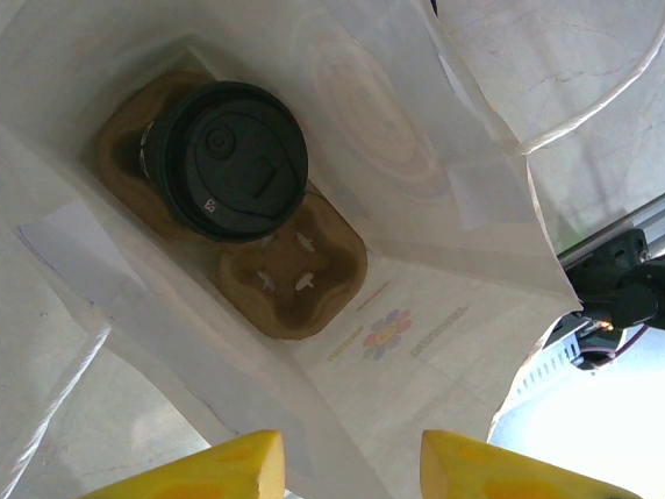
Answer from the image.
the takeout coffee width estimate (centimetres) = 8.6
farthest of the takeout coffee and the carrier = carrier
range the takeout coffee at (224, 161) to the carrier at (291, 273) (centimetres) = 17.3
